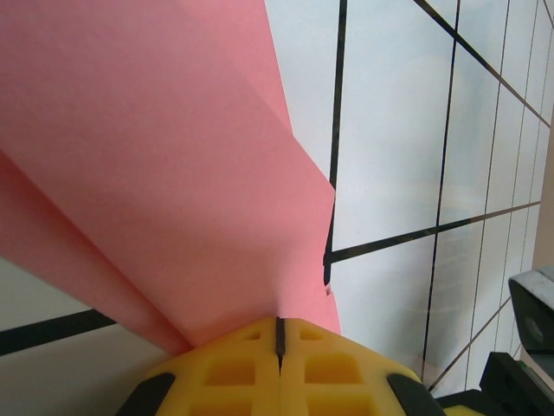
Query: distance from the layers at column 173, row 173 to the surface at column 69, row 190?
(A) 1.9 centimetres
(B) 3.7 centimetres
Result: A
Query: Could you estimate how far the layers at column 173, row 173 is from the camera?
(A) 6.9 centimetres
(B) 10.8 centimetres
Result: A
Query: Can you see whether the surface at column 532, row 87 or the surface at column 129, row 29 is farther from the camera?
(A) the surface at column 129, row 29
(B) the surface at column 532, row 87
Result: B
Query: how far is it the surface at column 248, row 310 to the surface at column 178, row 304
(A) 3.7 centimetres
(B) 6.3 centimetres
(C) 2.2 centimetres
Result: C
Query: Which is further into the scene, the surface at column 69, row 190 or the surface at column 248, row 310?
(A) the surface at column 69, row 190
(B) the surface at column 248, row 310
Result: B
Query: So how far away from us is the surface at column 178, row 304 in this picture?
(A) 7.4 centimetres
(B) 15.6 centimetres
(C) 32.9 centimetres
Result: A
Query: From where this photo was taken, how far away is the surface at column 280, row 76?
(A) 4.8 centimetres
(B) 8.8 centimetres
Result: B
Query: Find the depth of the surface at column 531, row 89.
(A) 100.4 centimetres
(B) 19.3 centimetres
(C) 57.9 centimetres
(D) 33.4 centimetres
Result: D
